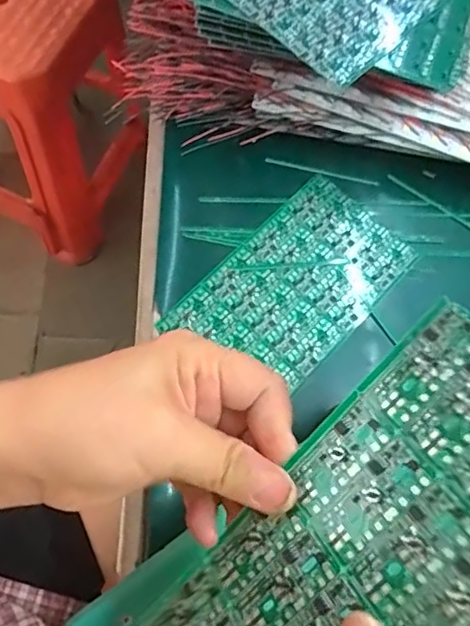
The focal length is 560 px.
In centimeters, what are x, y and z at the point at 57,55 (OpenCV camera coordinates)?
(-27.8, -40.2, 84.8)

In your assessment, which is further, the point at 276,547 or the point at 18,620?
the point at 18,620

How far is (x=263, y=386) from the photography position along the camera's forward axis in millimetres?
235

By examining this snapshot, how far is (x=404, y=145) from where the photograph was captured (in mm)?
461

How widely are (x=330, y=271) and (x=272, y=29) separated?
0.588 ft

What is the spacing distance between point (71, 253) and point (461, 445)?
3.832 ft

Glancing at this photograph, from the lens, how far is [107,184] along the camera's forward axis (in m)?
1.198

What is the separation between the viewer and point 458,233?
47.5cm

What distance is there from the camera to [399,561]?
193mm

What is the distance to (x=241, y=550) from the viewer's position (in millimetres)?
229

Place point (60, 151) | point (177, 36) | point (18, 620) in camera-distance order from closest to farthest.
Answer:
point (18, 620), point (177, 36), point (60, 151)

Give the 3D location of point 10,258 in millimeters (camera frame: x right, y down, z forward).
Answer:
(-584, -143, 1411)

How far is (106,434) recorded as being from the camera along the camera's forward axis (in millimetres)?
210

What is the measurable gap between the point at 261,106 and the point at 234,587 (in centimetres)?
35.2

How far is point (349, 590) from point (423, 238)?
33.0cm

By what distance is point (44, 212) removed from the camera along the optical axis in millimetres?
1106

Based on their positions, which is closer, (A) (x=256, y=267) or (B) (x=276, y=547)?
(B) (x=276, y=547)

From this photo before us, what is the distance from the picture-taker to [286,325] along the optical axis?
1.378 ft

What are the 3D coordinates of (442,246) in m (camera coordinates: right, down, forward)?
(0.164, -0.054, 0.468)

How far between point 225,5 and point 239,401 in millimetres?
308

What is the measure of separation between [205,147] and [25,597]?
0.392 m

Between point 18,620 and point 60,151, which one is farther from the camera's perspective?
point 60,151

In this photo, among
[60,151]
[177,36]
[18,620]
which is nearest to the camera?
[18,620]
